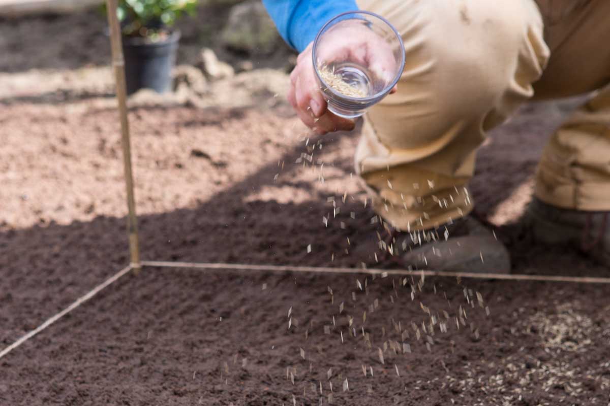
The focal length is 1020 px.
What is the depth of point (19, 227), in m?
1.228
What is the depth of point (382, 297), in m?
1.086
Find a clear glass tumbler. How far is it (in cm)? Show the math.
Position in the image: (357, 61)
Endpoints: (344, 116), (369, 12)
Size in the image = √((369 - 344)² + (116 - 12)²) = 107 px
Real size ≈ 9.0 cm
Distance = focal length · real size / size in the image = 1020 · 9.0 / 107 = 85.8 cm
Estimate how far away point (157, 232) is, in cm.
122.5
